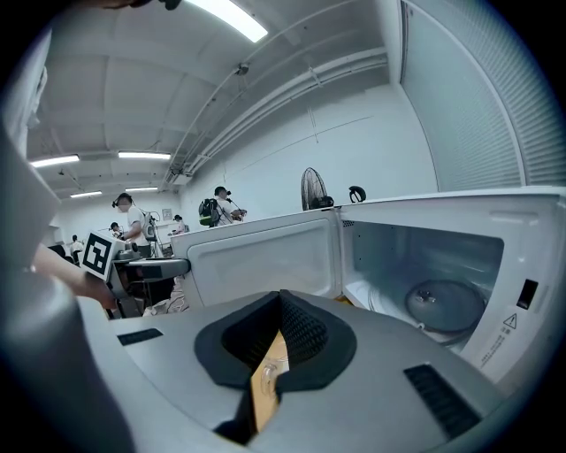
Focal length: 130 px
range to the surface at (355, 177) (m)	1.52
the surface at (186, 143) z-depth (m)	2.78
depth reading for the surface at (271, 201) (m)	2.41
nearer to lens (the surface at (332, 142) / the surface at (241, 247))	surface at (241, 247)
